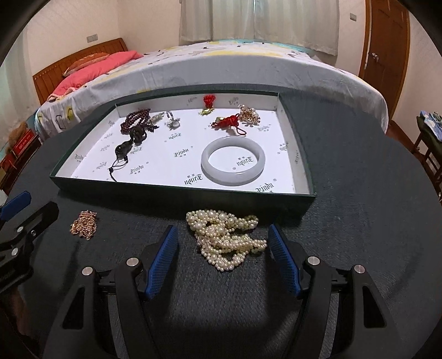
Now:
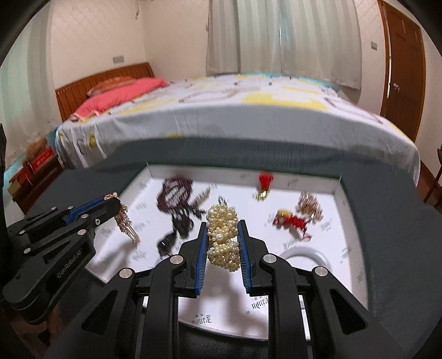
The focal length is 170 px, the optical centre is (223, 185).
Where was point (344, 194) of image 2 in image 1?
[281, 104]
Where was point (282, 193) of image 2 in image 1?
[225, 110]
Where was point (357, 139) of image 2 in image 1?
[313, 81]
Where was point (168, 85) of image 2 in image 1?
[141, 56]
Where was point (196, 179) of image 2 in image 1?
[154, 110]
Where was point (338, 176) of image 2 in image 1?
[276, 93]
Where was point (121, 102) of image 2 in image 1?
[96, 75]
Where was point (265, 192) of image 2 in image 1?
[209, 109]
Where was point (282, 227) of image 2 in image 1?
[220, 128]
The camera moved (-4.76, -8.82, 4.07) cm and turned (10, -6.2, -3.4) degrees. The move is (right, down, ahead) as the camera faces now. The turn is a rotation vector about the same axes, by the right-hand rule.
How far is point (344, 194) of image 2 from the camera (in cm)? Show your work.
Match in image 1: (281, 104)
Lens distortion: too large to triangulate
Depth ~ 18.8 cm
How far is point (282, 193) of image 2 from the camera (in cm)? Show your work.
Match in image 1: (225, 110)
Lens distortion: too large to triangulate
Depth ~ 23.7 cm
